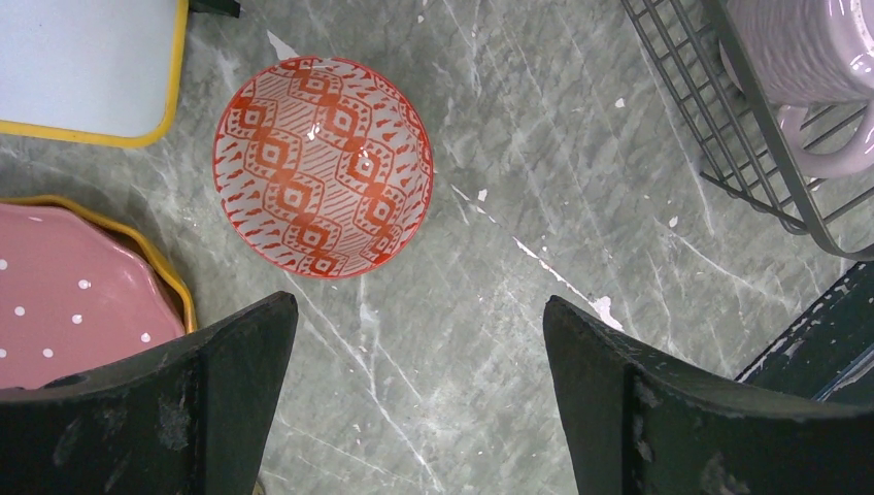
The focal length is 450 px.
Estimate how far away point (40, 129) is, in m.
0.223
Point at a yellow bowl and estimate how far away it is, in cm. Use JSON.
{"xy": [126, 234], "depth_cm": 28.6}
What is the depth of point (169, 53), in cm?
25.9
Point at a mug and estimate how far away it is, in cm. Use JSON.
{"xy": [805, 36], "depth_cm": 20.8}
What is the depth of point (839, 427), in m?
0.043
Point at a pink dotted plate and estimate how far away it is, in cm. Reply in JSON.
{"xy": [86, 314], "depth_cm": 29.3}
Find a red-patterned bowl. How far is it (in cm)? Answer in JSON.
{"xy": [323, 167], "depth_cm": 28.2}
